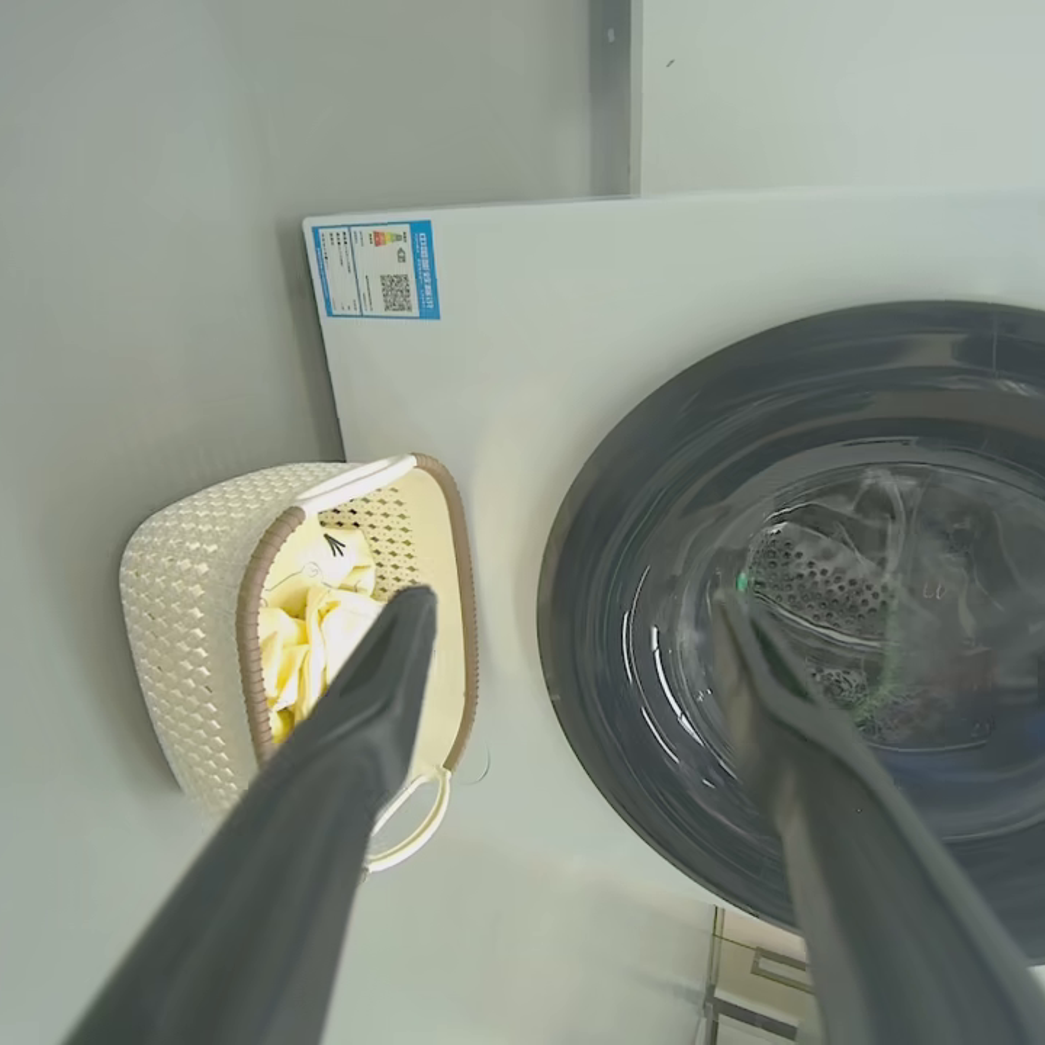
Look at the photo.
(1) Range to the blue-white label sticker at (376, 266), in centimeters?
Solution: Looks like 51.7 centimeters.
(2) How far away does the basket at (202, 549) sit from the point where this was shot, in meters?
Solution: About 0.413 meters.
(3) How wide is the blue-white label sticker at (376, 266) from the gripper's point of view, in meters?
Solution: I'd say 0.066 meters.
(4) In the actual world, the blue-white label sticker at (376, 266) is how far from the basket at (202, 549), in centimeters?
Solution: roughly 23.7 centimeters
